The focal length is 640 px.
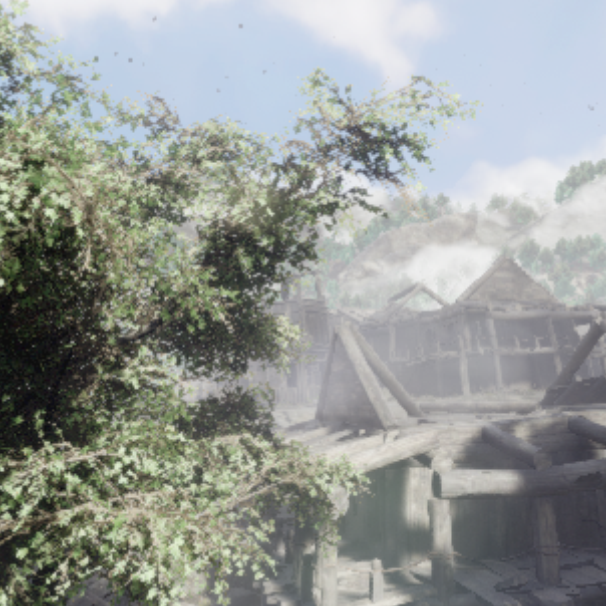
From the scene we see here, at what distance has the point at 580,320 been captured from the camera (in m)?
45.1

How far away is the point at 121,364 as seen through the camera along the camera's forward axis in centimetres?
698

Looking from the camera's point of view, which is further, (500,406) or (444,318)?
(444,318)

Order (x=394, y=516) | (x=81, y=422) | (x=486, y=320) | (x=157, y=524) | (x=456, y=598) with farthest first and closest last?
1. (x=486, y=320)
2. (x=394, y=516)
3. (x=456, y=598)
4. (x=81, y=422)
5. (x=157, y=524)

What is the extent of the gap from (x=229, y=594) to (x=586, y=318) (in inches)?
1153

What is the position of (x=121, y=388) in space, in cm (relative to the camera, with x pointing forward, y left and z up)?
(793, 226, -106)

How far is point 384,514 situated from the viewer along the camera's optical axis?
15.9m

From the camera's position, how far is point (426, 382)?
42.3 m

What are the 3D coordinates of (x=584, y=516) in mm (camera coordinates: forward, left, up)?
(15927, -6779, -5163)

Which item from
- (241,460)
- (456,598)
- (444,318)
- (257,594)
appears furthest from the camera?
(444,318)

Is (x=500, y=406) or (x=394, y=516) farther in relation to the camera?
(x=500, y=406)

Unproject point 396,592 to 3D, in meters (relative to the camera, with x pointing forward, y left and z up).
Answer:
(12.95, -1.81, -5.72)

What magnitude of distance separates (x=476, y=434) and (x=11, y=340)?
12.3 metres

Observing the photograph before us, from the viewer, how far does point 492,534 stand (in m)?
15.4

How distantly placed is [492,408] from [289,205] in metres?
18.0

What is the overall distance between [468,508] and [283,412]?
63.4 ft

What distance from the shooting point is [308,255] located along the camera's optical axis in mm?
9120

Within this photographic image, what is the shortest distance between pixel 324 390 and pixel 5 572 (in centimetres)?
1624

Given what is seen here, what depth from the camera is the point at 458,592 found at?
13.7m

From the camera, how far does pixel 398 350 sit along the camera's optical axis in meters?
45.2

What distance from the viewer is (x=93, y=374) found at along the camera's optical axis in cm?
703

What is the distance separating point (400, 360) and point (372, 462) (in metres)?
28.2
